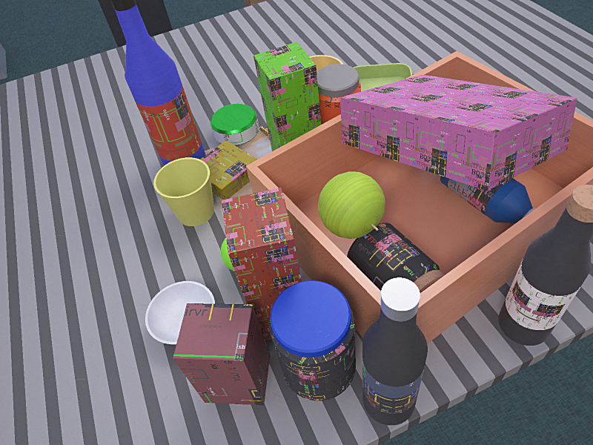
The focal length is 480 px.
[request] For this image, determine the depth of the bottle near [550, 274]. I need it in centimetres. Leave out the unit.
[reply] 47.3
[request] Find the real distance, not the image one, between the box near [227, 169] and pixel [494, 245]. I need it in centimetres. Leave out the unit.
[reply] 43.3
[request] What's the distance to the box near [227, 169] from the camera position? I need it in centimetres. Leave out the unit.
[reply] 78.8
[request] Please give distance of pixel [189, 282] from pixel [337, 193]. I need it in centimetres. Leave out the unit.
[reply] 24.6
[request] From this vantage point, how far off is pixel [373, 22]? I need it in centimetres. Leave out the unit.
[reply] 108.9
